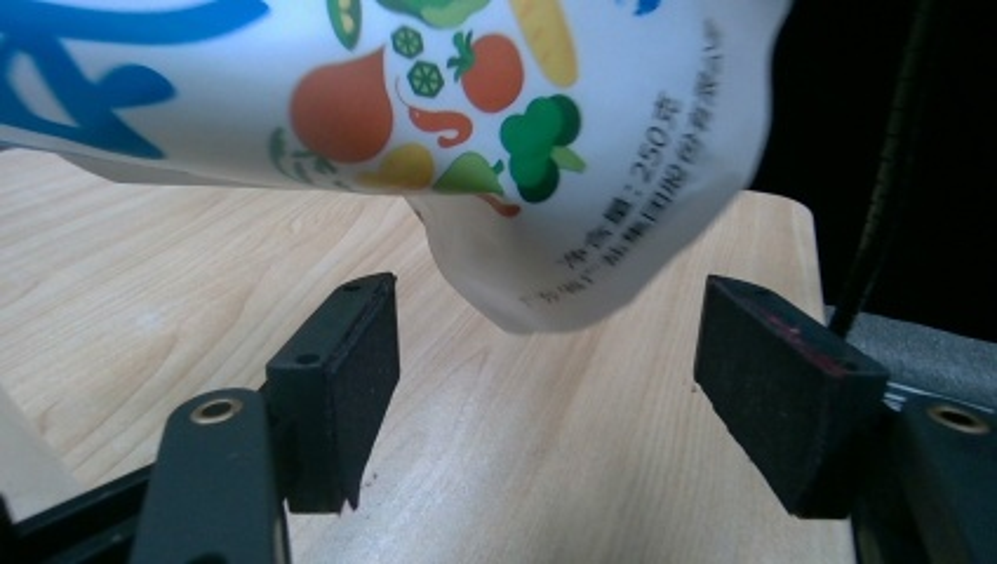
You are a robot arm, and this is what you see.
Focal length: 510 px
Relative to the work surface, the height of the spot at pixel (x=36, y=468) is 0.0 inches.
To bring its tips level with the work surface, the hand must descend 3.0 inches.
